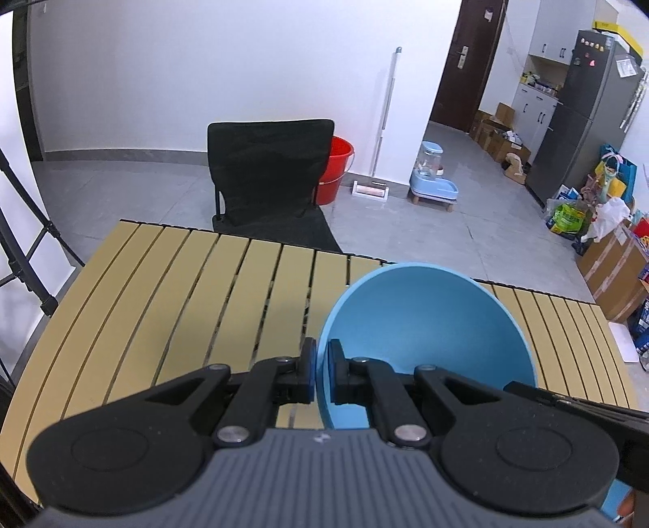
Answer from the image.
### For this image, is the surface at <327, 151> less than 0.5 metres away from the camera?
A) No
B) Yes
A

### How far from the camera would you say the surface at <342, 378> is?
A) 0.10 metres
B) 0.07 metres
C) 0.05 metres
A

### Say the depth of the surface at <125, 126>.
A) 1.51 metres
B) 0.73 metres
C) 0.35 metres
A

### Which would the camera see as farther away: the surface at <509, 180> or the surface at <363, 152>?
A) the surface at <509, 180>
B) the surface at <363, 152>
A

### Estimate depth: the surface at <204, 25>.
A) 1.89 metres
B) 0.37 metres
C) 1.09 metres
D) 0.63 metres
C

### Between the surface at <125, 126> and the surface at <363, 152>, what's the distance?
A) 1.59 metres
B) 0.87 metres
A

### Tell me how far into the scene the surface at <182, 73> sits, measured from the camera.
A) 2.11 metres
B) 1.29 metres
B

